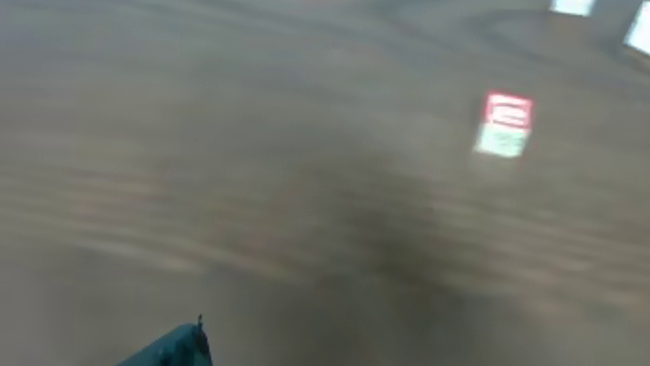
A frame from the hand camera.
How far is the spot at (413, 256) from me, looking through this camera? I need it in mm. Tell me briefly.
Roughly 363 mm.
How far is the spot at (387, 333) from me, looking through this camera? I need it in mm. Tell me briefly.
Roughly 336 mm.
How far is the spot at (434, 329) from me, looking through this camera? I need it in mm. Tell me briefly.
Roughly 337 mm.
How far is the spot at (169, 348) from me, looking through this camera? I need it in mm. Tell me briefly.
Roughly 90 mm.
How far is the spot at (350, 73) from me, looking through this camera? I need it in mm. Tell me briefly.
Roughly 448 mm.
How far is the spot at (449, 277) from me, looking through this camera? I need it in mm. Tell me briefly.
Roughly 355 mm.
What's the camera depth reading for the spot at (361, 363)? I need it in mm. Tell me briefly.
Around 327 mm.
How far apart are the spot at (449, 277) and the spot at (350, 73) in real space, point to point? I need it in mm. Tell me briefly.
Around 174 mm.
